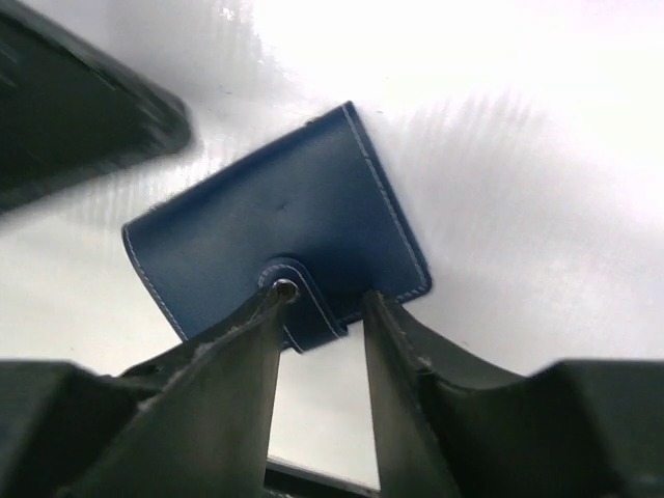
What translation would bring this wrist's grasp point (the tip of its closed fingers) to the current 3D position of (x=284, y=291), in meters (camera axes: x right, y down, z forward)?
(-0.015, -0.001, 0.009)

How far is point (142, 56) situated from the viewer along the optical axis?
0.157 metres

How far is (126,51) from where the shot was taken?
0.516 ft

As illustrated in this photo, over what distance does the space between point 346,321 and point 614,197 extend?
0.113 m

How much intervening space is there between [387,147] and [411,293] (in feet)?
0.187

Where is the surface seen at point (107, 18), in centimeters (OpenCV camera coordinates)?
(-8.5, -8.7, 15.5)

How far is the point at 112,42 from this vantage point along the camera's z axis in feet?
0.515

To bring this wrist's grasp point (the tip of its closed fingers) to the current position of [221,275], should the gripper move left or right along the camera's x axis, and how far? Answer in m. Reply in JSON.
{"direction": "left", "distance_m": 0.041}

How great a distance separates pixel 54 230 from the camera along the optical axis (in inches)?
7.29

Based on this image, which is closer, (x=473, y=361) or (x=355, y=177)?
(x=473, y=361)

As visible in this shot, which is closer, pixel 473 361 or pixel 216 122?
pixel 473 361

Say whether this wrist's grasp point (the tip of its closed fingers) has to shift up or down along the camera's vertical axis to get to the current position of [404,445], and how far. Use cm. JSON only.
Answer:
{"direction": "down", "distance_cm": 1.9}

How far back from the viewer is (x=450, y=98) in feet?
0.490

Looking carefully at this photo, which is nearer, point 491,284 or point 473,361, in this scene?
point 473,361

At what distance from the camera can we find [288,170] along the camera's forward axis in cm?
14.9

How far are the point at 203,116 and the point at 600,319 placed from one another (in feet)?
0.598

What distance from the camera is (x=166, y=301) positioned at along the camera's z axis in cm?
16.8

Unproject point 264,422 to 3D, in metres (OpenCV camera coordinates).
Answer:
(-0.018, 0.048, 0.110)

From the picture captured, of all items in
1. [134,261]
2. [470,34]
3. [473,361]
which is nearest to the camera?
[473,361]

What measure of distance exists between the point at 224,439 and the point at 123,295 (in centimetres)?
14.5

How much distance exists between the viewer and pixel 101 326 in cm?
19.8

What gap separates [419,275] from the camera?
0.156 meters

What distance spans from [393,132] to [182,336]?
0.398ft

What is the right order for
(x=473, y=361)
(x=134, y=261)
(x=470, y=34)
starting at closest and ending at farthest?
(x=473, y=361) → (x=470, y=34) → (x=134, y=261)

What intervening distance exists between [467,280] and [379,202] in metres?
0.054

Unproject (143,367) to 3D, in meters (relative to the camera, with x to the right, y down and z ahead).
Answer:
(-0.034, 0.023, 0.075)

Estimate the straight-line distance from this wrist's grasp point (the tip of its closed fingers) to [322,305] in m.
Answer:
0.013
